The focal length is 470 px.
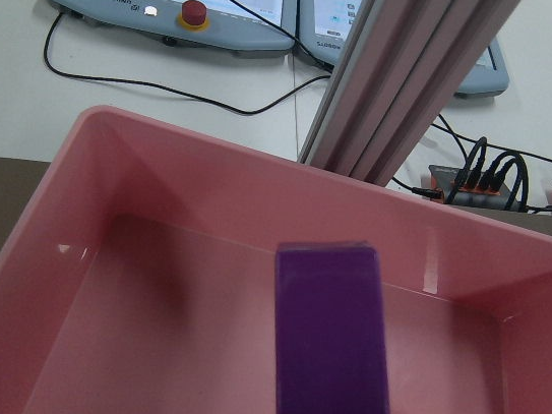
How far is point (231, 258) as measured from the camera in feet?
1.119

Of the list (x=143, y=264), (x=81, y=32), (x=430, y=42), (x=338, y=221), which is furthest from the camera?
(x=81, y=32)

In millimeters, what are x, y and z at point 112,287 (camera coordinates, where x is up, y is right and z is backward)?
(-53, -107, -314)

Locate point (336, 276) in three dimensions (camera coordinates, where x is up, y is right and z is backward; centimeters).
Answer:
(-1.9, 1.7, -13.0)

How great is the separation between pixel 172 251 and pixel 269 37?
1.162 feet

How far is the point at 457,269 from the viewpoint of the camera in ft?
1.057

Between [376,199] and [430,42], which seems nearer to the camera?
[430,42]

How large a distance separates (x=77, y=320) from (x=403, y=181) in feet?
1.270

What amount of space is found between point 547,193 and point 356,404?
0.582 m

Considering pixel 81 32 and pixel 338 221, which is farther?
pixel 81 32

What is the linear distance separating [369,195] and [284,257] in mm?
156

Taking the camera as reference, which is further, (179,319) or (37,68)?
(37,68)

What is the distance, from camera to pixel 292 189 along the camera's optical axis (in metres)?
0.287

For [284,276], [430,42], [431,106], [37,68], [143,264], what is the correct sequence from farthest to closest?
[37,68], [143,264], [431,106], [430,42], [284,276]

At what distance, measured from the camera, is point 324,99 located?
29.1cm

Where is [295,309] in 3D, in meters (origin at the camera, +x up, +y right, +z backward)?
(-0.028, 0.005, -0.127)

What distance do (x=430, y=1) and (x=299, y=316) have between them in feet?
0.515

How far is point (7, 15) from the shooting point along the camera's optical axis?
1.848 feet

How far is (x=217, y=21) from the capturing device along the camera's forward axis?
0.581 m

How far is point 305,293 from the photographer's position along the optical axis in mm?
129

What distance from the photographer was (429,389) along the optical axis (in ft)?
1.053

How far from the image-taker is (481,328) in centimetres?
35.2

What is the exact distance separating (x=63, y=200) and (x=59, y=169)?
0.070 ft
